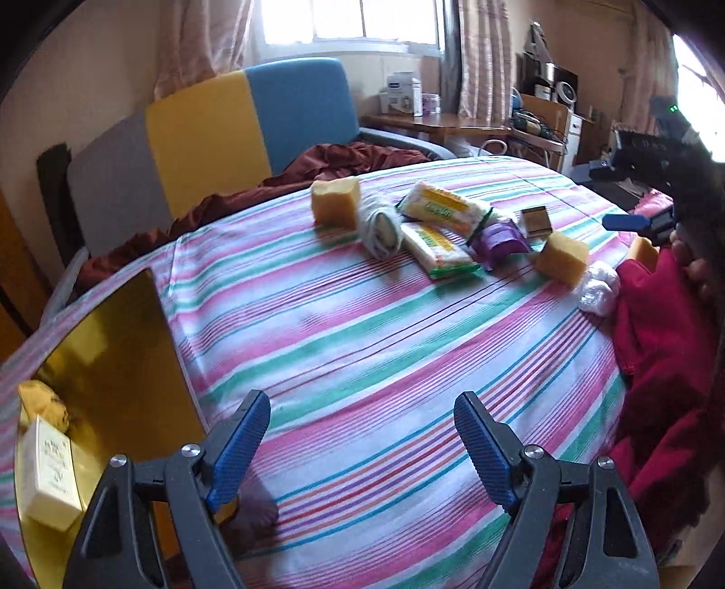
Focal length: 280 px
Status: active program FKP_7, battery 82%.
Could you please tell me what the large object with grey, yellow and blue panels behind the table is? It is a chair with a padded, multicoloured backrest.
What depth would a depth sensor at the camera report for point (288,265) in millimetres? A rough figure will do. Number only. 298
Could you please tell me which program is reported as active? The active program is FKP_7.
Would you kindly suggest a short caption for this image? Assorted items on a striped tablecloth
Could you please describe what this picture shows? A gripper's camera looks over a table with a striped cloth, holding small packets, tan blocks and a yellow container, with a chair and windows behind it.
